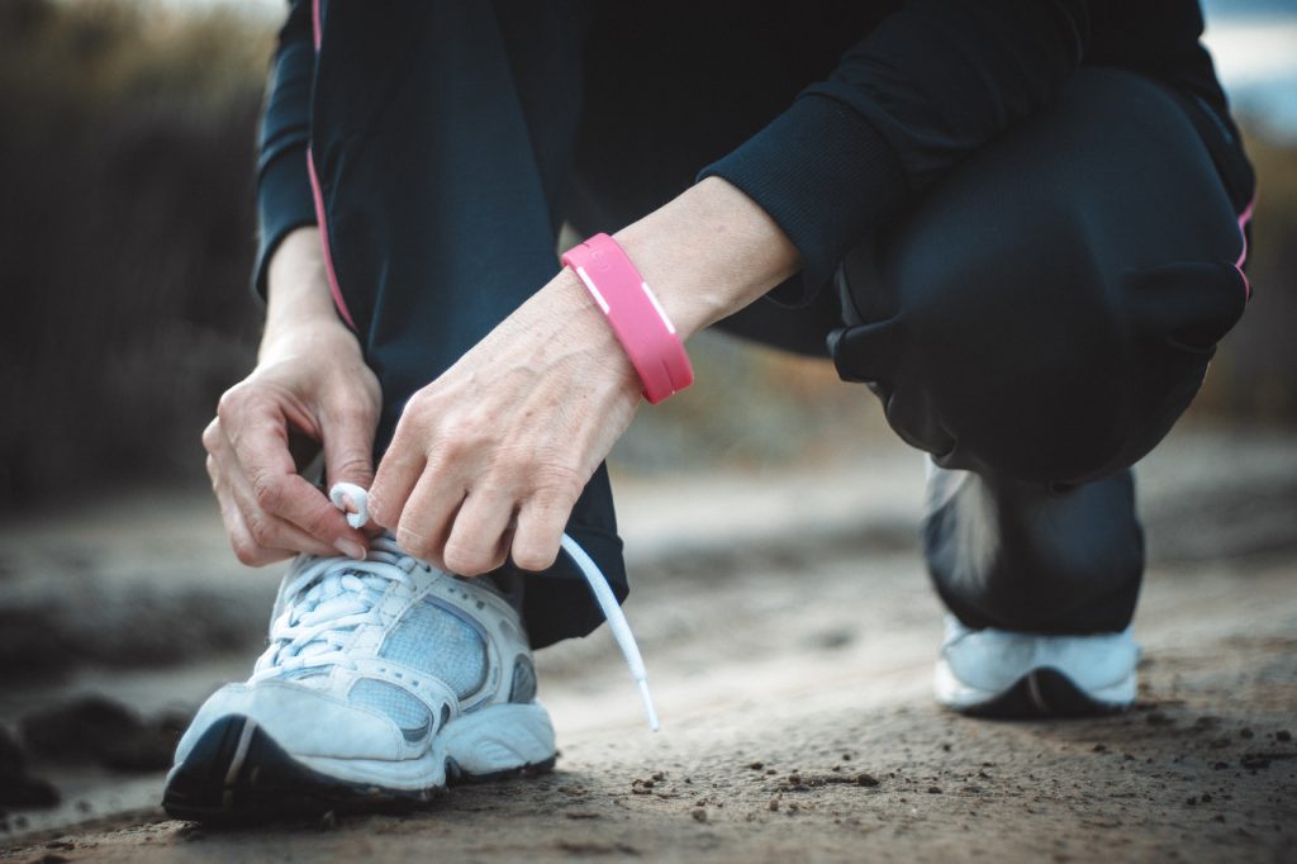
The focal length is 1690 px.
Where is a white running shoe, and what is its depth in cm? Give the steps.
Position in the image: (365, 697)
Opposite edges: (166, 782), (525, 639)
Span in the image = √((525 − 166)² + (782 − 639)²) = 386 px
Actual span ≈ 14.4 cm
Distance = focal length × actual span ÷ span in the image = 1690 × 14.4 ÷ 386 = 63.0 cm
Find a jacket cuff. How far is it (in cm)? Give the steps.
Position in the image: (817, 184)
Opposite edges: (809, 94), (812, 299)
Span in the image = √((812 − 809)² + (299 − 94)²) = 205 px
Actual span ≈ 7.5 cm
Distance = focal length × actual span ÷ span in the image = 1690 × 7.5 ÷ 205 = 61.8 cm
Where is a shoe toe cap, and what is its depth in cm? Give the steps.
Position in the image: (300, 720)
Opposite edges: (202, 707), (403, 739)
Span in the image = √((403 − 202)² + (739 − 707)²) = 204 px
Actual span ≈ 7.2 cm
Distance = focal length × actual span ÷ span in the image = 1690 × 7.2 ÷ 204 = 59.6 cm
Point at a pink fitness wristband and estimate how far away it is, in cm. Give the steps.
Position in the image: (633, 316)
Opposite edges: (587, 240), (679, 390)
Span in the image = √((679 − 587)² + (390 − 240)²) = 176 px
Actual span ≈ 6.1 cm
Distance = focal length × actual span ÷ span in the image = 1690 × 6.1 ÷ 176 = 58.6 cm
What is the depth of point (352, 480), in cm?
65.9
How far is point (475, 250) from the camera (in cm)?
65.9
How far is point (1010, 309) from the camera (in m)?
0.652
